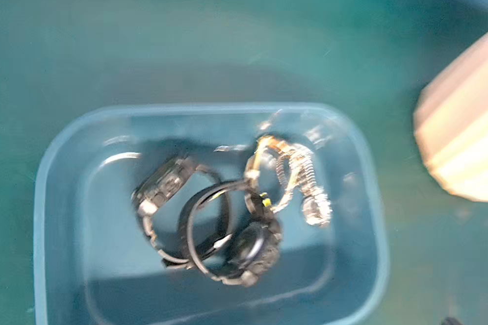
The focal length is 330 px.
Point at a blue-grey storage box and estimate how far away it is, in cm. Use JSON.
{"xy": [183, 323], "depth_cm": 25.9}
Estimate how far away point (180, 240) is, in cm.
26.5
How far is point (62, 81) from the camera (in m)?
0.273
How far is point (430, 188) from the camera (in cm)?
38.1
